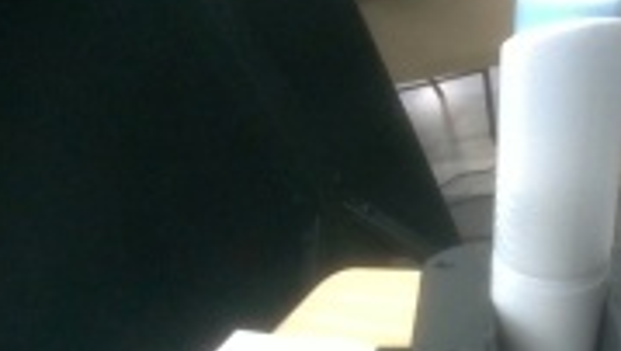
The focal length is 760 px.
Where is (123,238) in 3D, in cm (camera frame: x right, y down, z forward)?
(-30.7, 11.0, 136.2)

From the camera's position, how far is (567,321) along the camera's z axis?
3.25 inches

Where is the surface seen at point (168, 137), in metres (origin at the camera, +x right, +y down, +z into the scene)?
(-0.241, -0.063, 1.425)

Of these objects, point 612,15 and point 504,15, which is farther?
point 504,15

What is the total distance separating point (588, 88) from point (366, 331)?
44.1cm

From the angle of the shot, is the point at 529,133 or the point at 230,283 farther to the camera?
the point at 230,283

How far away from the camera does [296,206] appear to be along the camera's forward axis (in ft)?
5.002

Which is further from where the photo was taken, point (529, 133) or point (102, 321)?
point (102, 321)

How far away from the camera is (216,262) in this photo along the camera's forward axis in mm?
1473

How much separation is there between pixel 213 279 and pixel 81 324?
250mm

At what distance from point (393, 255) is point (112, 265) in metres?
0.517

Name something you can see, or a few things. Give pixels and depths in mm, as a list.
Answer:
- white tube (560, 290): 82 mm

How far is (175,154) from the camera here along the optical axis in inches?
56.37

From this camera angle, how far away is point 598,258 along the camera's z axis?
0.268 ft

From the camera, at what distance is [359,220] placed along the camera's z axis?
1.478 meters

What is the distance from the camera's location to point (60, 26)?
132.1 cm

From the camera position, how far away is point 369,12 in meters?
1.871
